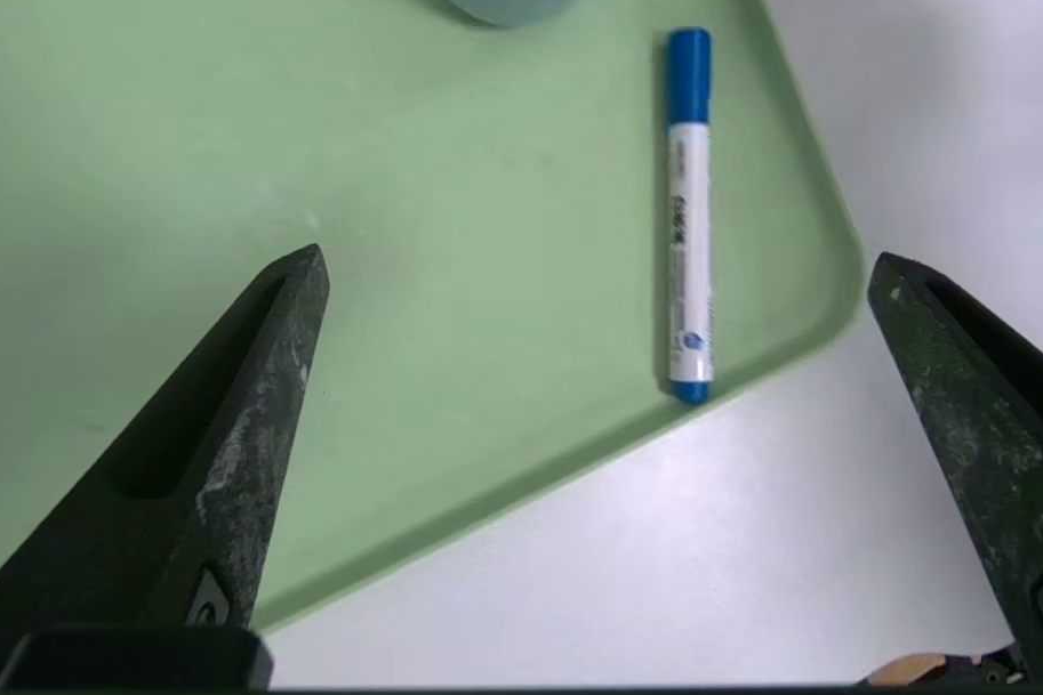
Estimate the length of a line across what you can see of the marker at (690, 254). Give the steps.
Actual size ≈ 14.5 cm
Opposite edges: (688, 29), (692, 403)
Size in pixels = √((692 − 688)² + (403 − 29)²) = 374 px
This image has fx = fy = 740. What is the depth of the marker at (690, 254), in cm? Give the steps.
Distance = focal length × actual size ÷ size in pixels = 740 × 14.5 ÷ 374 = 28.7 cm
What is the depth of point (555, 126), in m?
0.287
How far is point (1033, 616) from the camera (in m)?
0.083
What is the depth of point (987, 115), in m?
0.337
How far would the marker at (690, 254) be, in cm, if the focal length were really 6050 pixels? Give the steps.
Distance = focal length × actual size ÷ size in pixels = 6050 × 14.5 ÷ 374 = 234.6 cm
